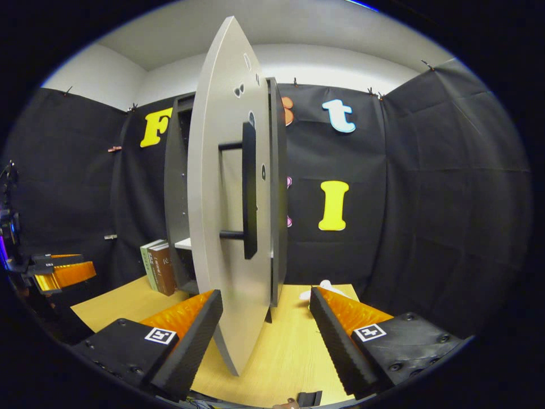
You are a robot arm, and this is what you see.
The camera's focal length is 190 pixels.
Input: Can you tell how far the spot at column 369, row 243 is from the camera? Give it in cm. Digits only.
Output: 98.0
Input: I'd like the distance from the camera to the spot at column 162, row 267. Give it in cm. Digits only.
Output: 56.9
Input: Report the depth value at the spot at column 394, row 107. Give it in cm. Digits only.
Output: 78.0
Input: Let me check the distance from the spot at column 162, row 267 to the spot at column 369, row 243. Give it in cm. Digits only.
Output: 110.1
